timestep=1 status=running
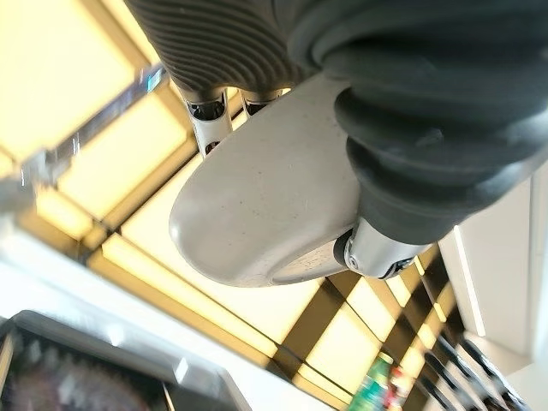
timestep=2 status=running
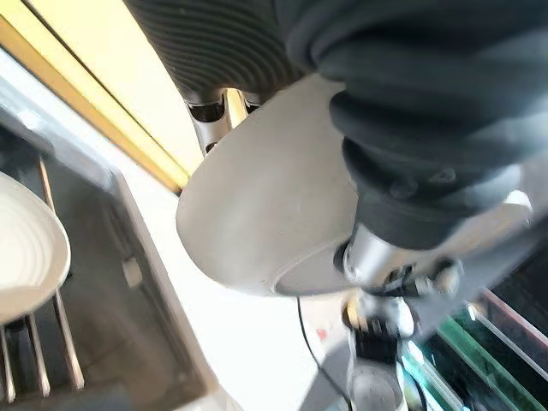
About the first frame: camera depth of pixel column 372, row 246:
0.086 meters
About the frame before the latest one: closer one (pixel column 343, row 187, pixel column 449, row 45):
Pixel column 449, row 45
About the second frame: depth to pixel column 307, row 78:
0.072 meters
